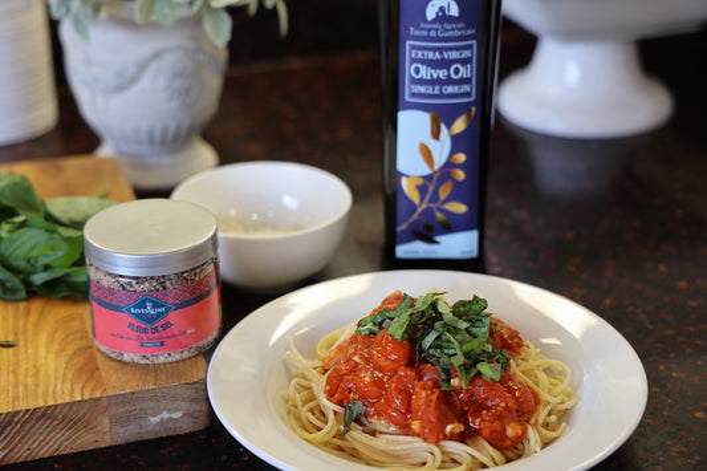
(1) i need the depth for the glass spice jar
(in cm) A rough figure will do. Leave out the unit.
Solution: 77
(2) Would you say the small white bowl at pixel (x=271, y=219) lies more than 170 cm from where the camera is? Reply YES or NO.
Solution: NO
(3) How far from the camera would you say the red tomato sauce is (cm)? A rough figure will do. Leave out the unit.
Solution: 74
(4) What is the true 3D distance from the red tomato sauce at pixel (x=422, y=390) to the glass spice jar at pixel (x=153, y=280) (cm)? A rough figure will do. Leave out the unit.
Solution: 16
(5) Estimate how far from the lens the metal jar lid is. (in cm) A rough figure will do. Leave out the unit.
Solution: 78
